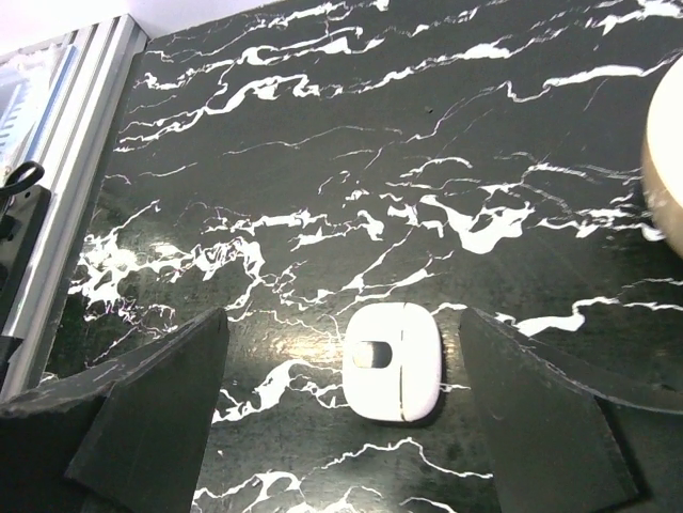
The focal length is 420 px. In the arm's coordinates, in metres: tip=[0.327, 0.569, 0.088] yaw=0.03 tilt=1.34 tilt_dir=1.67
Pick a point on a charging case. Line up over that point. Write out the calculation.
Charging case: pixel (392, 342)
Spot straight below the gripper: (372, 348)
Offset right in the picture ≈ 0.009 m
Offset up in the picture ≈ 0.002 m
Picture right, in the arm's axes = (cos(yaw), sin(yaw)) = (cos(0.03), sin(0.03)) = (1.000, 0.030)
Picture up, in the arm's axes = (-sin(yaw), cos(yaw)) = (-0.030, 1.000)
Move = offset right * picture right + offset up * picture up = 0.009 * (1.000, 0.030) + 0.002 * (-0.030, 1.000) = (0.009, 0.002) m
Goal = tip + move = (0.327, 0.569) + (0.009, 0.002) = (0.336, 0.571) m
Length of the move = sqrt(0.009^2 + 0.002^2) = 0.009 m
Lined up before the move (within 0.02 m)? 0.009 < 0.02, so yes
